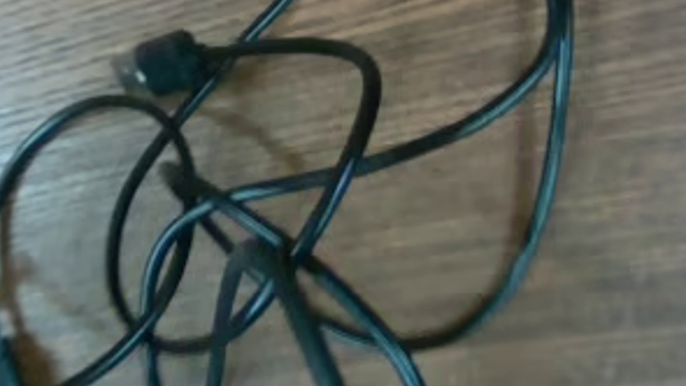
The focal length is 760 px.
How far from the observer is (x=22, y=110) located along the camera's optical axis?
209 mm

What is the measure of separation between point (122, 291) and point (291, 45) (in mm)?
82

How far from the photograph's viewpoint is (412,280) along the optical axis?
0.638 feet

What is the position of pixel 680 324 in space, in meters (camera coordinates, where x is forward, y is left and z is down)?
(0.187, -0.079, 0.032)

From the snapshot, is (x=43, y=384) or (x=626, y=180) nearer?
(x=626, y=180)

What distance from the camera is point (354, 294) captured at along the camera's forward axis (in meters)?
0.196

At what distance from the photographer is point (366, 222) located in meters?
0.196

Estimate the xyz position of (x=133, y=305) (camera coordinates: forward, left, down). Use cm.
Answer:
(20.5, 5.9, 3.2)

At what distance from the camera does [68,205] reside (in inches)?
8.16

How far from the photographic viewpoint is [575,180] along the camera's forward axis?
0.190 m

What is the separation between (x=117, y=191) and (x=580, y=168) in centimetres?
12.0

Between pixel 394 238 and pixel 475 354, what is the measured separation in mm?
36

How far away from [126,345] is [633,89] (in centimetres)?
14.5

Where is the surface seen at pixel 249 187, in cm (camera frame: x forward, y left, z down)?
(20.0, 2.5, -0.1)

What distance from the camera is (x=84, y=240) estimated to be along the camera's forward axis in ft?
0.678

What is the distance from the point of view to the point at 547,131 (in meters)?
0.191

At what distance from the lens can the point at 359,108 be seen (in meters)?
0.196

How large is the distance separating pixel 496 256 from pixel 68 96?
12.3 cm

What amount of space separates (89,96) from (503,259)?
0.119 m
